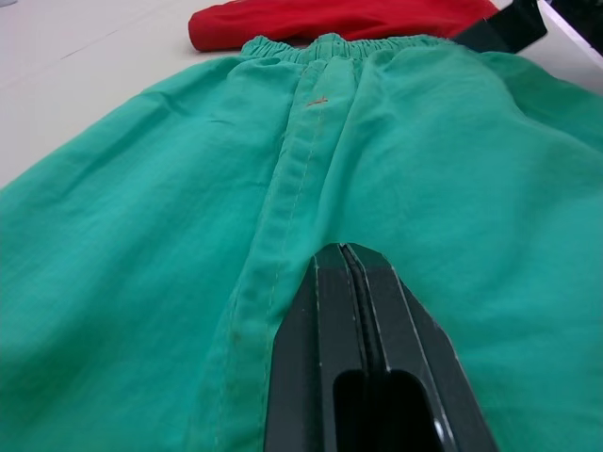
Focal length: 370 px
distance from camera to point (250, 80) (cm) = 17.6
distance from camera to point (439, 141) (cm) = 11.7
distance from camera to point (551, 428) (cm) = 6.7
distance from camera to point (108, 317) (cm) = 8.2
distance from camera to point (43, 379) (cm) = 7.4
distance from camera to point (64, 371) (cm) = 7.5
